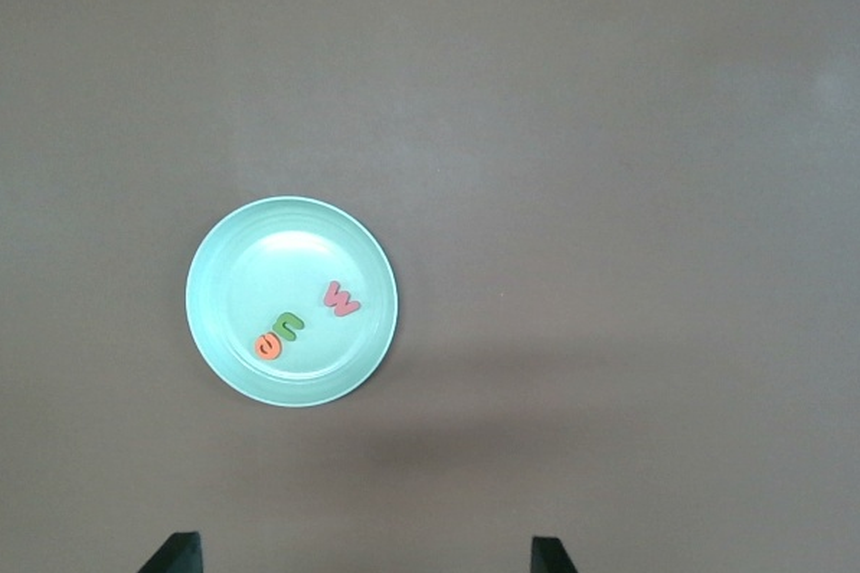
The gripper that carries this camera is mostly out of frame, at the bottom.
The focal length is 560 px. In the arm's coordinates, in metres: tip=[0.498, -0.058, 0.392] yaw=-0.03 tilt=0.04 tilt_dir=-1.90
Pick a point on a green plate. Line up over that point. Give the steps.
Green plate: pixel (239, 256)
Spot straight below the gripper: (398, 345)
Offset right in the image ≈ -0.150 m
Offset up in the image ≈ 0.090 m
Image right, in the arm's axes = (cos(yaw), sin(yaw)) = (cos(-0.03), sin(-0.03)) = (1.000, -0.030)
Image up, in the arm's axes = (-sin(yaw), cos(yaw)) = (0.030, 1.000)
Move = offset right × image right + offset up × image up = -0.150 × (1.000, -0.030) + 0.090 × (0.030, 1.000) = (-0.147, 0.095) m
Target = tip + move = (0.498, -0.058) + (-0.147, 0.095) = (0.351, 0.037) m
Distance to move = √((-0.147)² + 0.095²) = 0.175 m
Lined up already (within 0.02 m)? 0.175 ≥ 0.02, so no
